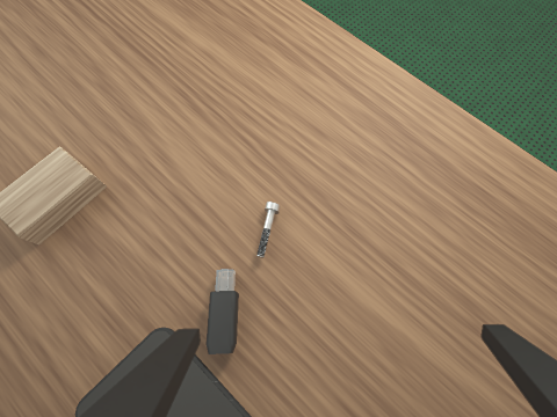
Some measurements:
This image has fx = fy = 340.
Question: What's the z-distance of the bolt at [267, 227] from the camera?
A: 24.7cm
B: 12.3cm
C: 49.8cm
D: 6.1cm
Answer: A: 24.7cm

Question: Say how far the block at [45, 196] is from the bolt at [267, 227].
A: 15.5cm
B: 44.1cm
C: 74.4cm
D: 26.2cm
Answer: A: 15.5cm

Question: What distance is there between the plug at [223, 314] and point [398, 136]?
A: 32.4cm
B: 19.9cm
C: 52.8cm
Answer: B: 19.9cm

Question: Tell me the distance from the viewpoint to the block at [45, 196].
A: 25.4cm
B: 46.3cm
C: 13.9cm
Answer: A: 25.4cm

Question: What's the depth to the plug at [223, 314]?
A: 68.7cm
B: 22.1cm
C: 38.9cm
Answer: B: 22.1cm

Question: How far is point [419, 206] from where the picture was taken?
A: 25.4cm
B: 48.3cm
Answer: A: 25.4cm

